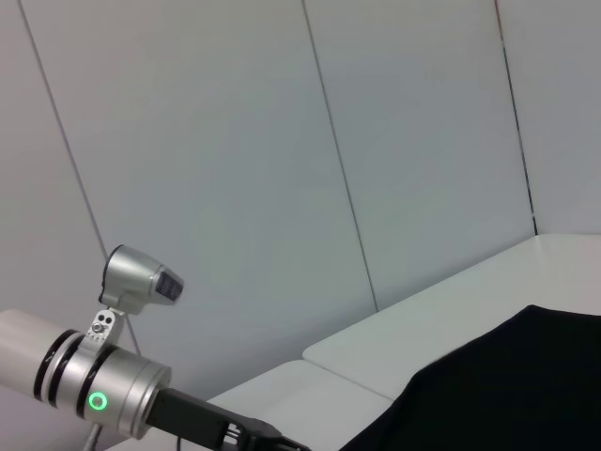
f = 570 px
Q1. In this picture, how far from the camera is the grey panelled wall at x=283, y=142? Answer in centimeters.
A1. approximately 87.1 centimeters

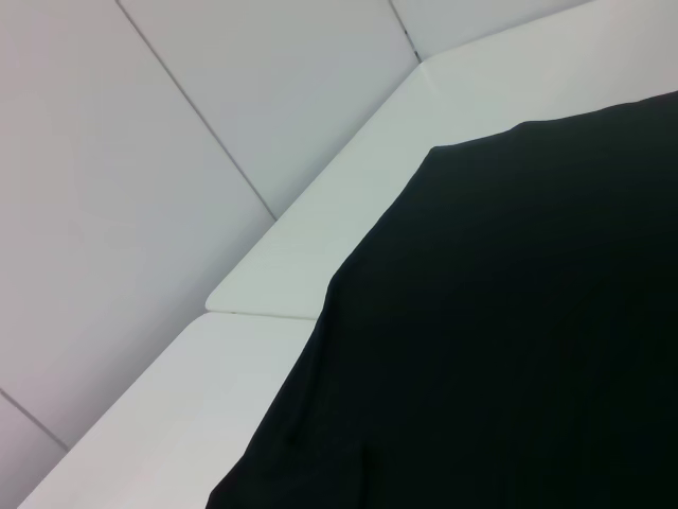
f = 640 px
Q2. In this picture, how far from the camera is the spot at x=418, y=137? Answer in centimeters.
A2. approximately 82.0 centimeters

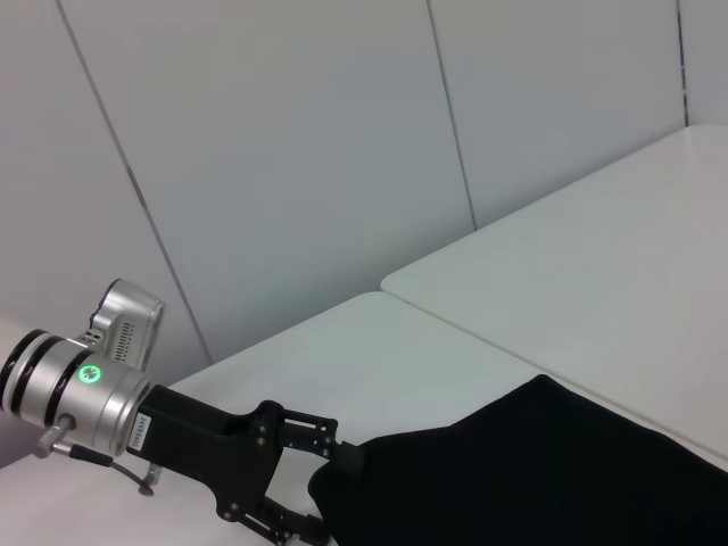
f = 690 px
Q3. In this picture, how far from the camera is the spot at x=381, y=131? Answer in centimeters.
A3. approximately 84.0 centimeters

